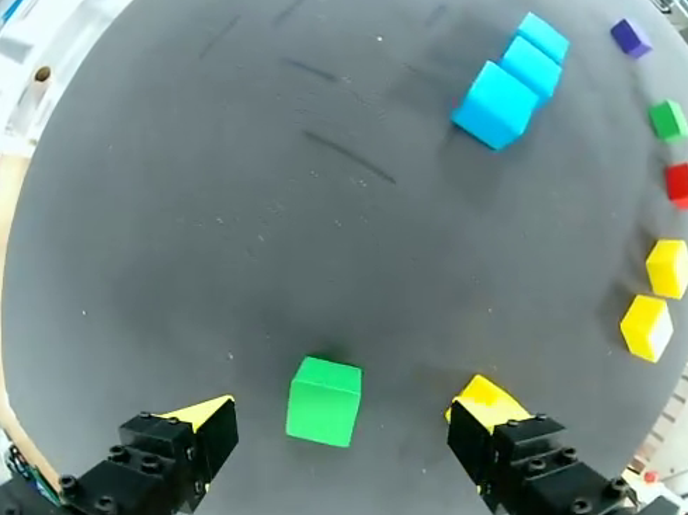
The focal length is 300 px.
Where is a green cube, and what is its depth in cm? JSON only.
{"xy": [325, 400], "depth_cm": 12.1}
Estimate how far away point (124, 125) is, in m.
0.138
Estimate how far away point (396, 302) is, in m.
0.143
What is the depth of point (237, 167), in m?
0.139
